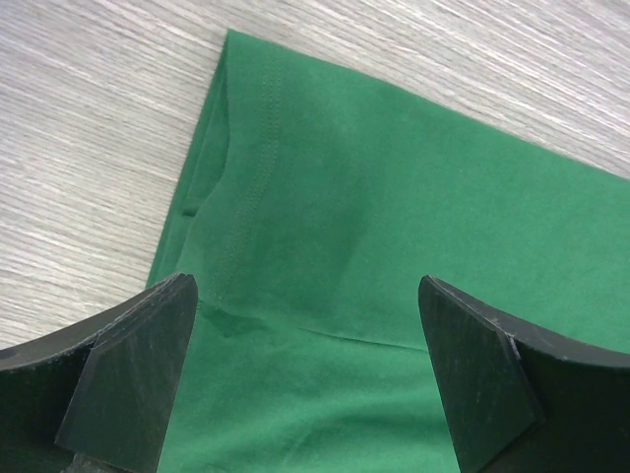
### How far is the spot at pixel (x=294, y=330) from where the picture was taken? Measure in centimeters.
19.7

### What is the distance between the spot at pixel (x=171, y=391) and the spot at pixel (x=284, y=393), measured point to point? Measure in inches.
3.2

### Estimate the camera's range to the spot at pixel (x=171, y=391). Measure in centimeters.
12.5

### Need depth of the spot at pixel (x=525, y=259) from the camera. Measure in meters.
0.223

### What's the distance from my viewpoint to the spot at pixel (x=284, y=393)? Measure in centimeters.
19.5

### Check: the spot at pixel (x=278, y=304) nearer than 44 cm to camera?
Yes.

